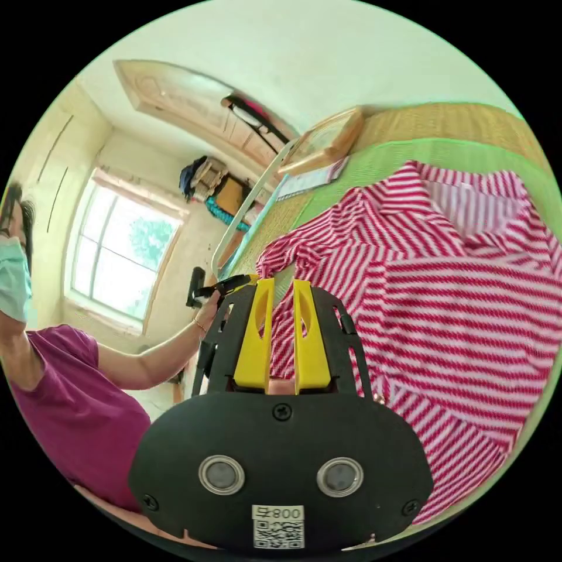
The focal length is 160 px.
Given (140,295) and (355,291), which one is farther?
(140,295)

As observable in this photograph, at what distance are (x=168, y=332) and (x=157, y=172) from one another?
300.0 centimetres

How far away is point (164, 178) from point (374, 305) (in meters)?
3.11

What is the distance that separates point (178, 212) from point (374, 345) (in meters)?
2.95

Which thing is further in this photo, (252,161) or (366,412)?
(252,161)

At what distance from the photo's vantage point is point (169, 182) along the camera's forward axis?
194.5 cm

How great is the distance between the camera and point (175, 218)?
220.6 cm

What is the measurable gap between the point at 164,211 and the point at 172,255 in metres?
0.77

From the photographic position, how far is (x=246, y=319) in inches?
3.37

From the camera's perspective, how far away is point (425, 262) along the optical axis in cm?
16.6

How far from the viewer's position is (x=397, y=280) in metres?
0.19

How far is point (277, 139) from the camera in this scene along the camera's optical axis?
2.451ft

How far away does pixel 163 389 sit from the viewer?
2607 mm

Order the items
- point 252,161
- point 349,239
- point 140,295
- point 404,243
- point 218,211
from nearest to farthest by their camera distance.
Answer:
point 404,243
point 349,239
point 252,161
point 218,211
point 140,295

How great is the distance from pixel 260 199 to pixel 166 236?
6.097ft

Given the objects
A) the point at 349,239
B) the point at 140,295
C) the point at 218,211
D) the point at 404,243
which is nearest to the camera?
the point at 404,243

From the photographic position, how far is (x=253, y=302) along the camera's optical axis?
9.6 centimetres

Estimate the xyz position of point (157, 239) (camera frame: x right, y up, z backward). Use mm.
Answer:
(-2182, 838, -2378)

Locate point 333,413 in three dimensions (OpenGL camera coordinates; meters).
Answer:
(0.018, -0.042, -0.043)

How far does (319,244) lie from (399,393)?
1.005ft

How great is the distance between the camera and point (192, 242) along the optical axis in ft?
8.40

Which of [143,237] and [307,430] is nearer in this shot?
[307,430]

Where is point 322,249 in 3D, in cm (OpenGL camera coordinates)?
(8.9, 8.0, -33.6)
